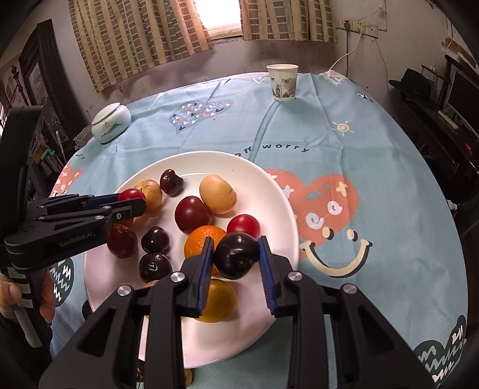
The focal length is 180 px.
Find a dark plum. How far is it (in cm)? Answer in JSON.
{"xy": [236, 255], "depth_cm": 10.8}
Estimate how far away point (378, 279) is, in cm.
12.9
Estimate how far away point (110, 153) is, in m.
0.380
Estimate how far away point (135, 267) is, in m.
0.184
